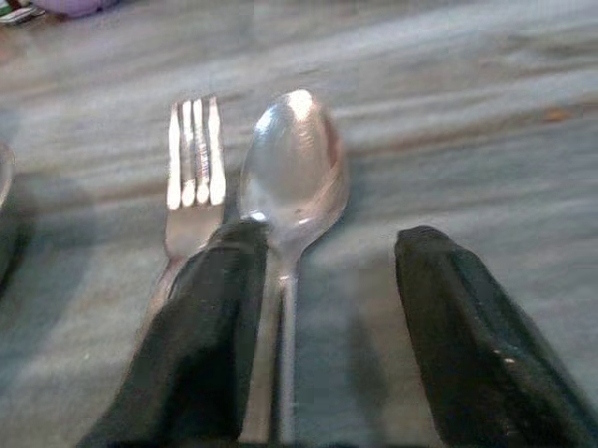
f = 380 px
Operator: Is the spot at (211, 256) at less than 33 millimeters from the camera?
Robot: no
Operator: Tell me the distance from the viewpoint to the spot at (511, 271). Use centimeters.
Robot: Roughly 9.8 centimeters from the viewpoint.
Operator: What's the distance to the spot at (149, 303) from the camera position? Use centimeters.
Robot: Roughly 11.4 centimeters.
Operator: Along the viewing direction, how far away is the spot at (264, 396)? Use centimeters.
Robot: It's about 9.2 centimeters away.
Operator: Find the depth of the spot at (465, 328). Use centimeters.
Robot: Close to 6.4 centimeters.
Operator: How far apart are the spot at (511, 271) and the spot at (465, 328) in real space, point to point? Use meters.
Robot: roughly 0.044 meters
